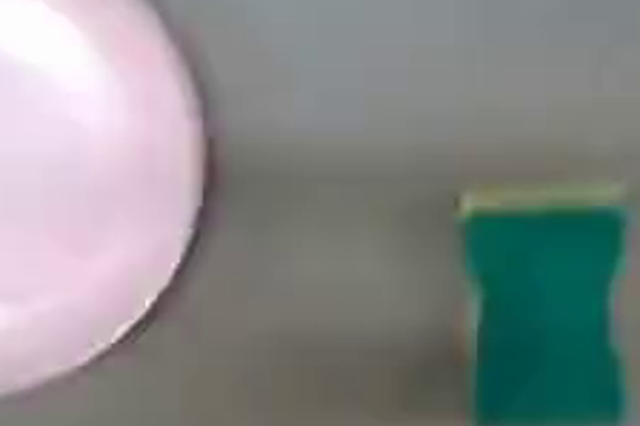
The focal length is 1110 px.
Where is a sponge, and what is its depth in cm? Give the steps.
Pixel: (544, 244)
Edge pixels: (478, 307), (610, 307)
Size in pixels = 610 - 478 = 132 px
Real size ≈ 5.7 cm
Distance from the camera = focal length * real size / size in pixels = 1110 * 5.7 / 132 = 47.9 cm
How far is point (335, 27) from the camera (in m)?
0.46
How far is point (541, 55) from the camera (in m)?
0.47
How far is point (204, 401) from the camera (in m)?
0.50
